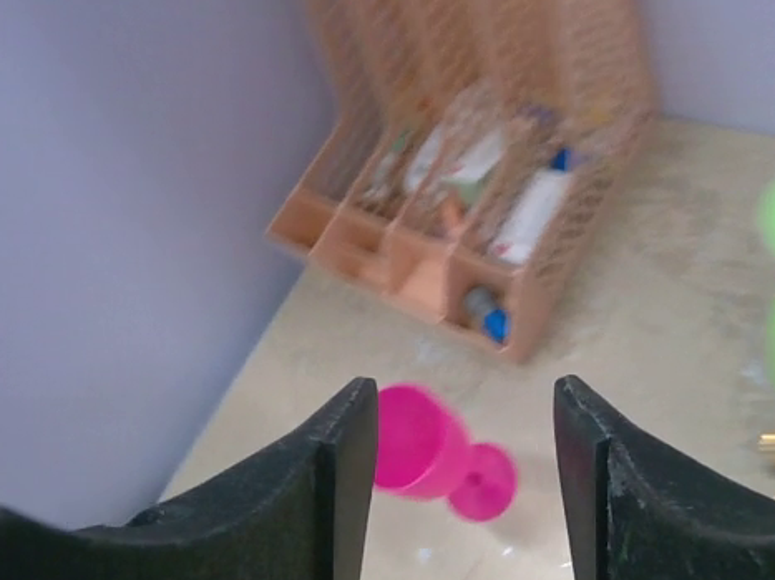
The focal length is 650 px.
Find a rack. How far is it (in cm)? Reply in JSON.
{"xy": [467, 45], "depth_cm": 67.1}
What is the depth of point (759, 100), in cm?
62.1
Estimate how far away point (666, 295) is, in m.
0.624
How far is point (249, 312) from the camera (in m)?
0.836
